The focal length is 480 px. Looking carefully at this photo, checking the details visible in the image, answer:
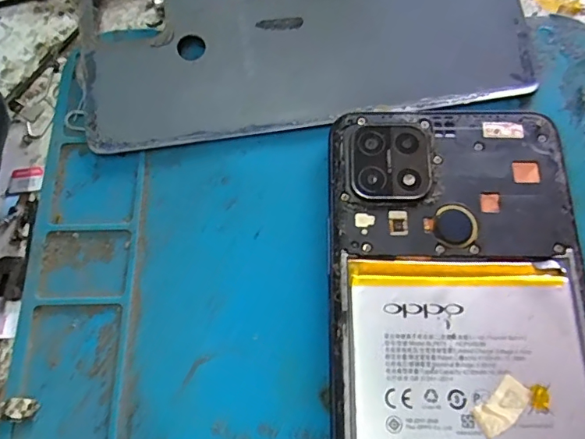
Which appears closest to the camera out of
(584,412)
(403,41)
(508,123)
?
(584,412)

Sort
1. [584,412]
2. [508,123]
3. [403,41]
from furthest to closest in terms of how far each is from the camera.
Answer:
[403,41] → [508,123] → [584,412]

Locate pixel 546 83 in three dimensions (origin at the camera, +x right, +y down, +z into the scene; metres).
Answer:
(0.089, -0.048, 0.166)

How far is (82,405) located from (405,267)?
101mm

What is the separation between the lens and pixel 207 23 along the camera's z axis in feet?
0.567

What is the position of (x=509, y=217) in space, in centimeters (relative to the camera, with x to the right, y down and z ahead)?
(6.6, -0.1, 14.4)

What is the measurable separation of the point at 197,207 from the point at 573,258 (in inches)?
4.55

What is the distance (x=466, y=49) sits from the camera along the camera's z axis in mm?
172

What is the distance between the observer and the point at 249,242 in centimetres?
15.2

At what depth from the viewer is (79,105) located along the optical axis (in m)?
0.167

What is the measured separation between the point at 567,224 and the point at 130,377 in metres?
0.137

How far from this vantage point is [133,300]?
14.7cm

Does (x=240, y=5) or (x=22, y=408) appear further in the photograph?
(x=240, y=5)

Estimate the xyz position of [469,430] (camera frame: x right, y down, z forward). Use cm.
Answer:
(4.6, 5.5, 12.6)

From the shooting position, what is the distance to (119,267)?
15.1 centimetres

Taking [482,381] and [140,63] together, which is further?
[140,63]

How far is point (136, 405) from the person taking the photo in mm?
137

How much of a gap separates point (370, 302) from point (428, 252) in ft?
0.077

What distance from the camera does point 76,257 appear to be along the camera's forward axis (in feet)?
0.501

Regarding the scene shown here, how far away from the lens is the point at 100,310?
0.481ft

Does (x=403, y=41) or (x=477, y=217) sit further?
(x=403, y=41)

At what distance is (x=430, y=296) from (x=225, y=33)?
0.115 metres

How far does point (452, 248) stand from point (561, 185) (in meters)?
0.041
